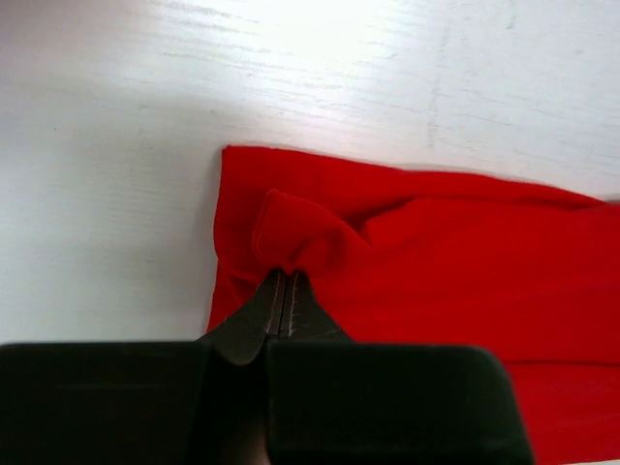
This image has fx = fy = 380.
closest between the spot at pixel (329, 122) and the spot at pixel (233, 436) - The spot at pixel (233, 436)
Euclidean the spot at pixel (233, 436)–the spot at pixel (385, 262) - 16 cm
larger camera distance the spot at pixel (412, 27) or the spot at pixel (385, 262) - The spot at pixel (385, 262)
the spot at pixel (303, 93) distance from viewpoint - 17 cm
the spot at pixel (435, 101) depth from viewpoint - 18 cm
